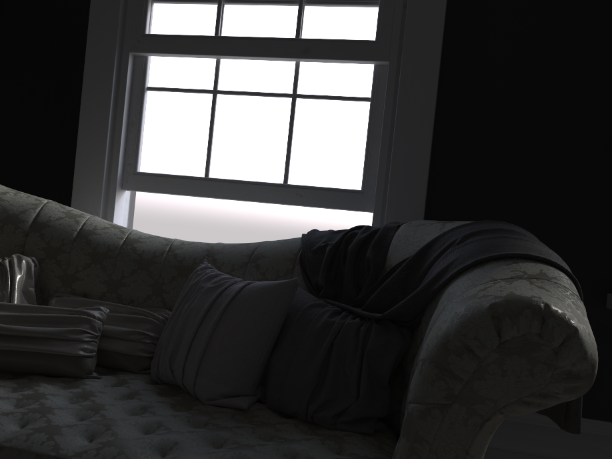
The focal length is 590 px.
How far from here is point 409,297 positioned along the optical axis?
173cm

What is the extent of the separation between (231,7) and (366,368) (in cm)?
209

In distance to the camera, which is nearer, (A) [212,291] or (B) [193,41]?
(A) [212,291]

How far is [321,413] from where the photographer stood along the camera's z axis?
1777 mm

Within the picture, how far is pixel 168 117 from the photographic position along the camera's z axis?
3.17 m

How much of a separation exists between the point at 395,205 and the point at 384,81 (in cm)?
62

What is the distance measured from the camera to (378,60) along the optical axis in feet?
9.39

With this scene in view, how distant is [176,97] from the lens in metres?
3.16

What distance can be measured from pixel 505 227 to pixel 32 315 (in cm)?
162

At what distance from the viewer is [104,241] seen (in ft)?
8.38

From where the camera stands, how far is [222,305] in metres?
2.00

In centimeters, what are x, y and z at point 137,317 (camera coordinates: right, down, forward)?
(-65, 34, 227)

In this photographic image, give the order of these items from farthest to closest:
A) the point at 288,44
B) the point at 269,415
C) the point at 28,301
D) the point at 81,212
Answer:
1. the point at 288,44
2. the point at 81,212
3. the point at 28,301
4. the point at 269,415

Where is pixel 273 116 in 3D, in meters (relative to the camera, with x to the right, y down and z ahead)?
(-0.17, -0.58, 3.05)

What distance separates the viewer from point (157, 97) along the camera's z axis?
3.19 m

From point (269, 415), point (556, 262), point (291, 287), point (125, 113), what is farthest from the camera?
point (125, 113)

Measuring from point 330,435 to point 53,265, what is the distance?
4.80 feet

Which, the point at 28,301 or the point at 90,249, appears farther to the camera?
the point at 90,249

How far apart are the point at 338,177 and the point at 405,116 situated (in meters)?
0.44

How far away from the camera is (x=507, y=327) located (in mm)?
1188

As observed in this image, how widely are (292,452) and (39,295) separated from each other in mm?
1486

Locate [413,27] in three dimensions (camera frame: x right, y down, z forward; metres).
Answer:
(0.50, -0.94, 2.80)

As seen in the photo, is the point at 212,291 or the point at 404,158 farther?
the point at 404,158
